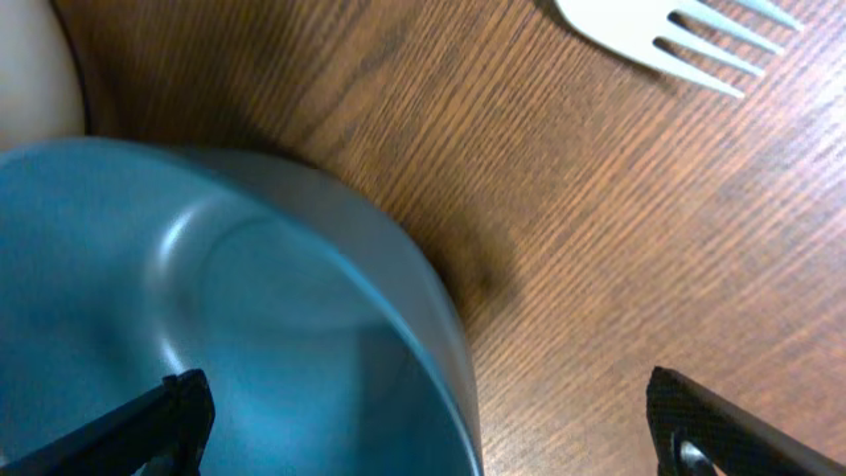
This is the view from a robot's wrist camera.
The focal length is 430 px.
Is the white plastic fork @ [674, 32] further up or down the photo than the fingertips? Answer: In the photo, the white plastic fork @ [674, 32] appears further up.
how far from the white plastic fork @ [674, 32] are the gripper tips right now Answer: Around 10.8 centimeters to the white plastic fork @ [674, 32].
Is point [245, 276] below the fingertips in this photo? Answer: No.
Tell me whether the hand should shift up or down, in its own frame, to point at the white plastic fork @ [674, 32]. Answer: For pointing at the white plastic fork @ [674, 32], the required vertical shift in the gripper frame is up.
